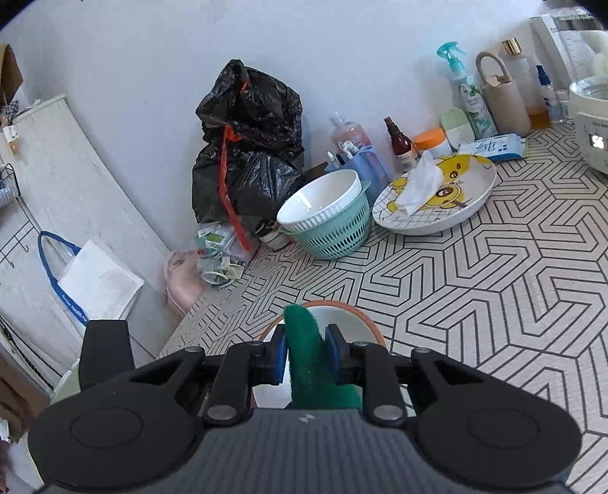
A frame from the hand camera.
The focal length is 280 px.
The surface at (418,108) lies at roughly 48.4 cm from the camera.
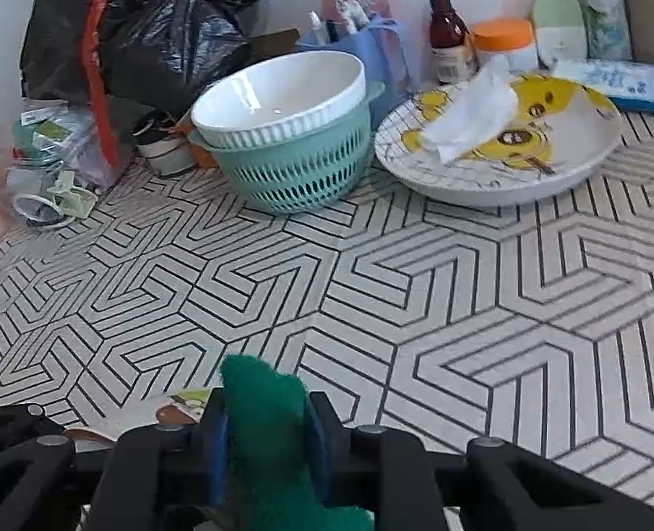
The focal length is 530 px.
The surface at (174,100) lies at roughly 52.2 cm from the camera.
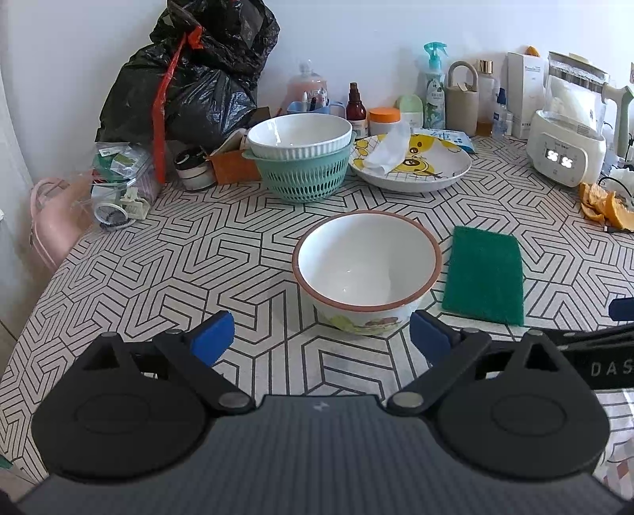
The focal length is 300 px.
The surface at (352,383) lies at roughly 20.9 cm from the camera.
